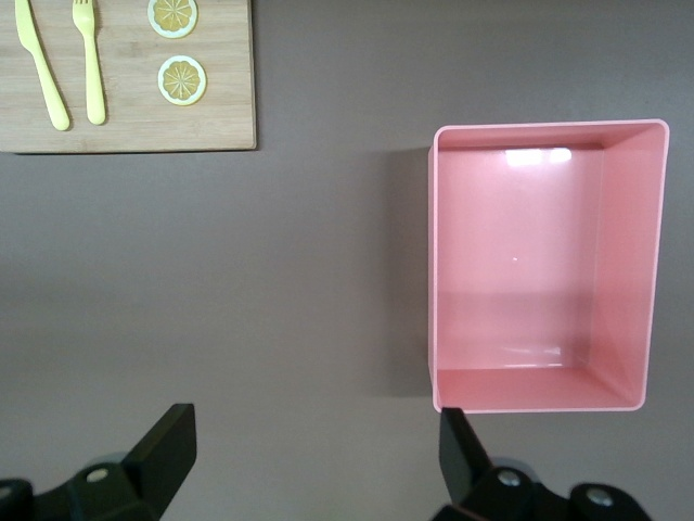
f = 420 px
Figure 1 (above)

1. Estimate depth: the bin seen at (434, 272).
45.7 cm
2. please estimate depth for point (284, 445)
60.0 cm
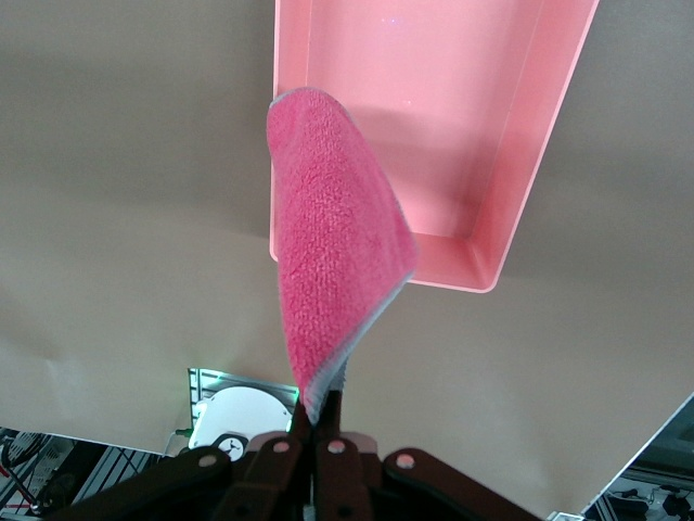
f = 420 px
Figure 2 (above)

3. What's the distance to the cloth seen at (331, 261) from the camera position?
15.5 cm
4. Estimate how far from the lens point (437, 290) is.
56.8 cm
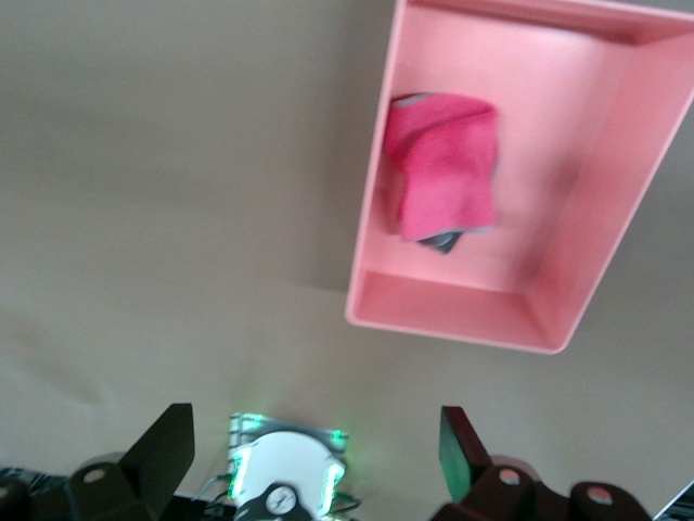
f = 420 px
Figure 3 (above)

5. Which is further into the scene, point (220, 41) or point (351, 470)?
Point (351, 470)
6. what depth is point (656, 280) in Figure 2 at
53.0 cm
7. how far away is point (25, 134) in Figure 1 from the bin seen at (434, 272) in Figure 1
53.8 cm
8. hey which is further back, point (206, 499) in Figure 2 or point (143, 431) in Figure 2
Point (143, 431) in Figure 2
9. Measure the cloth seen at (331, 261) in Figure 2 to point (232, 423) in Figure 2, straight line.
58.1 cm
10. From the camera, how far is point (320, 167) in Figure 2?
19.0 cm
